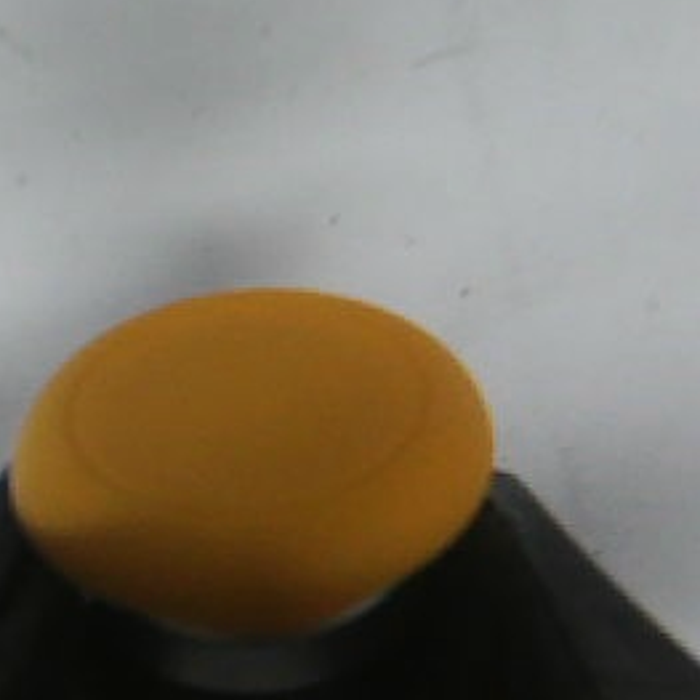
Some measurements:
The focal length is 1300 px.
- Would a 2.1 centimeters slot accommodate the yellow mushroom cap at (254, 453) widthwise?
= No.
